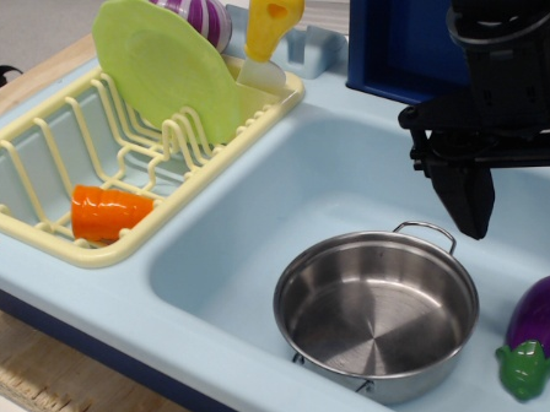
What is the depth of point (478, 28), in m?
0.258
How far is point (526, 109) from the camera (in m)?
0.281
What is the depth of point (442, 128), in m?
0.306
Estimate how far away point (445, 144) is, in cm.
31.6
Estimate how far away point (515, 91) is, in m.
0.276
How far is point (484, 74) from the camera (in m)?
0.274
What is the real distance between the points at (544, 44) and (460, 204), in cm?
8.6
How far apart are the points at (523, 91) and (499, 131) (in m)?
0.021
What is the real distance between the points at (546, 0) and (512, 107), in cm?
4.1
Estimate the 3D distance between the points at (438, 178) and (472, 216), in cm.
2.7
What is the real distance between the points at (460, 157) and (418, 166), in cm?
2.4
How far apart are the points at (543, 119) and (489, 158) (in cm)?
3.7
